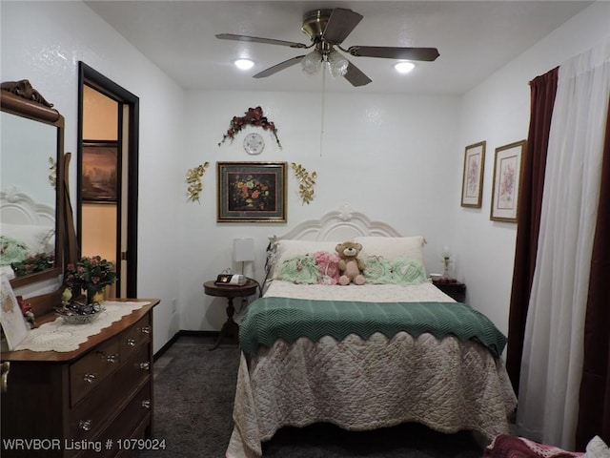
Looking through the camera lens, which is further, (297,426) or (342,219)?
(342,219)

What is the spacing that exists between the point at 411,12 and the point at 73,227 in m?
2.23

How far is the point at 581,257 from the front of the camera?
204cm

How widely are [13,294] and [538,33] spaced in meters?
3.19

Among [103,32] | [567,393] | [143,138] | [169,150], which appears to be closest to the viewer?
[567,393]

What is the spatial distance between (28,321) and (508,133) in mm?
3326

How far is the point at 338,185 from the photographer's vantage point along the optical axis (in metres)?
4.17

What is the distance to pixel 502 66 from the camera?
10.5 ft

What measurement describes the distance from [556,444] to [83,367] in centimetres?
241

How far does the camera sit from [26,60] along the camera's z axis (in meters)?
1.82

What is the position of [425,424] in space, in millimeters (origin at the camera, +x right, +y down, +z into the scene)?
(702, 1135, 2328)

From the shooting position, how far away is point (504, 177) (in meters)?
3.14

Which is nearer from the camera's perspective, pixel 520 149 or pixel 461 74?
pixel 520 149

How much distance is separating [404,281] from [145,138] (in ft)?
8.00

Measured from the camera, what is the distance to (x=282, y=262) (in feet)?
11.6

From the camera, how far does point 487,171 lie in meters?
3.47

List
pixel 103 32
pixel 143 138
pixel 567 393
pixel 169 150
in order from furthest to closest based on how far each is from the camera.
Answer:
pixel 169 150
pixel 143 138
pixel 103 32
pixel 567 393

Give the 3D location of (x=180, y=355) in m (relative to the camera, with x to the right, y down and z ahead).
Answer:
(-1.14, 1.16, 3.68)

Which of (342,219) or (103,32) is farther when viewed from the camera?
(342,219)

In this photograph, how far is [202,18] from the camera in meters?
2.39

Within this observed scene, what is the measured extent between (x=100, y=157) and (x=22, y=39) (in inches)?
79.5

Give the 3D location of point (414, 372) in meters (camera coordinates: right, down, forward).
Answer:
(0.64, 0.84, 2.33)

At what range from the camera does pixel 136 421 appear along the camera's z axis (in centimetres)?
211
